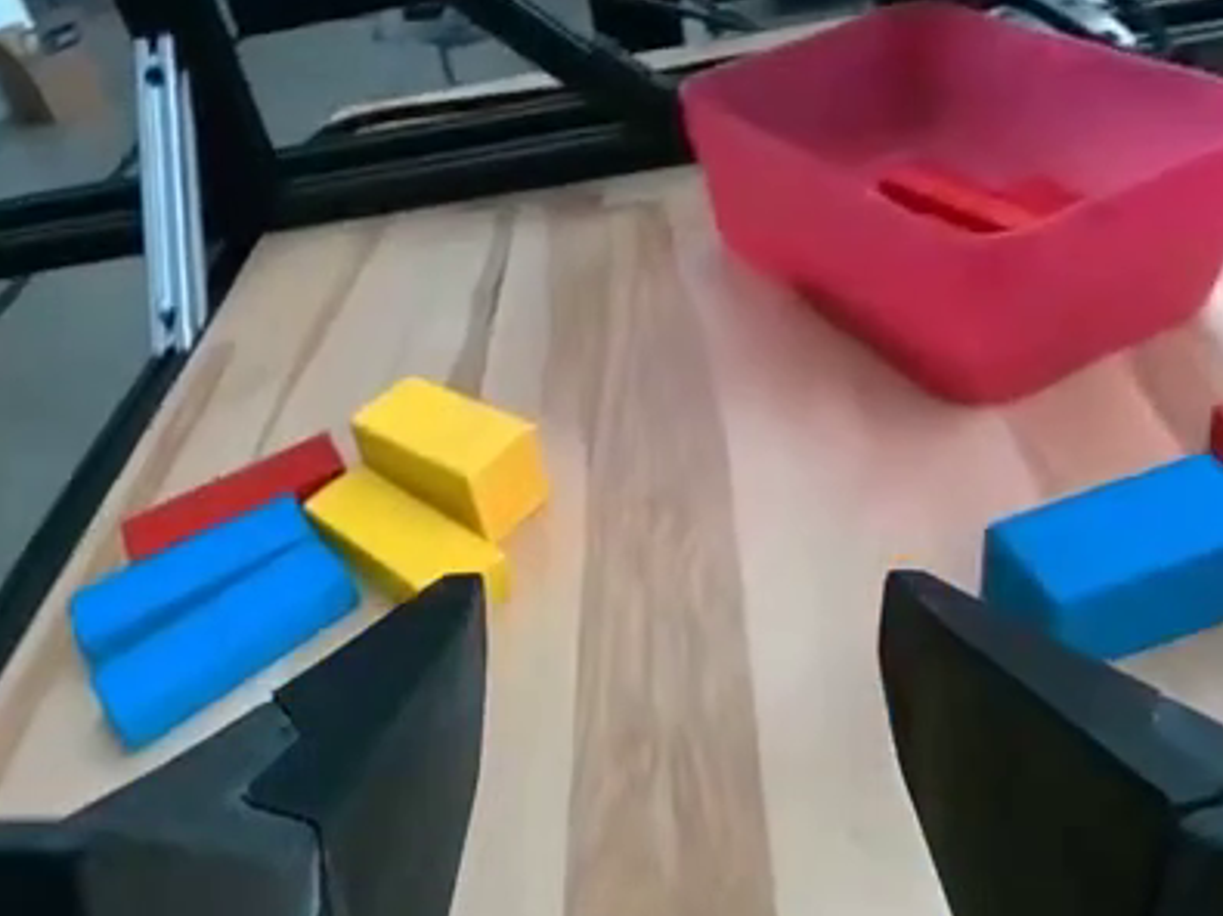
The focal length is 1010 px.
**Question:** How far does the camera sit from the red bin in centimeters? Format: JSON
**Answer:** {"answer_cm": 29.0}

**Question:** Teleop here, how wide is the red bin so I can set the jaws in centimeters? Format: JSON
**Answer:** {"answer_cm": 19.6}

